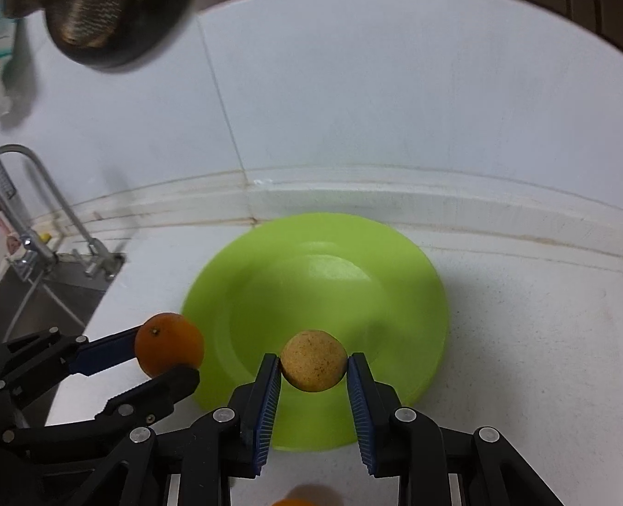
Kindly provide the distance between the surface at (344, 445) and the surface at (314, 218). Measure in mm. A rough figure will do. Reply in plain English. The distance is about 211 mm.
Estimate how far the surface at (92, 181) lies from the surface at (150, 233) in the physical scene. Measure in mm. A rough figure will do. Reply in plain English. About 155 mm apart.
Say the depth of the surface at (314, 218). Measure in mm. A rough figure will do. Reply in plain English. 289 mm.
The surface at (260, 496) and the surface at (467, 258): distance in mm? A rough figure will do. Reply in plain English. Close to 271 mm.
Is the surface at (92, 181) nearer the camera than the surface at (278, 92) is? no
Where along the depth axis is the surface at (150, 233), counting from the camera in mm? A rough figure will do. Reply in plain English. Maybe 373 mm.
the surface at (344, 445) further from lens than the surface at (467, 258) no
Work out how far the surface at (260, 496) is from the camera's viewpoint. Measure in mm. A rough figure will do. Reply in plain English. Its depth is about 134 mm.
